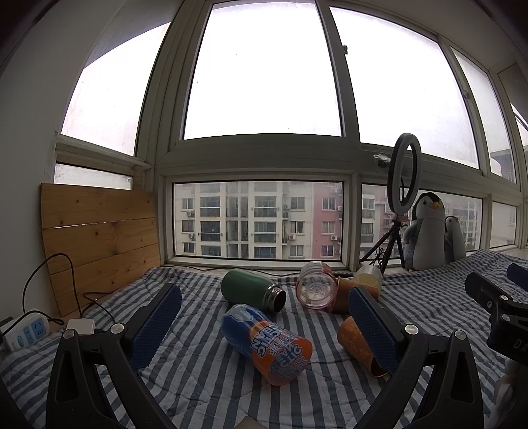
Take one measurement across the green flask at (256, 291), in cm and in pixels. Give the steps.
True span ~ 13.6 cm
Opposite edges: (220, 283), (286, 298)
Span in the image = sqrt((286 - 220)**2 + (298 - 283)**2) = 68 px
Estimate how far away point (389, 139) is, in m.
0.651
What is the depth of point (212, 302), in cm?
39.9
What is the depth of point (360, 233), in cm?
65.5
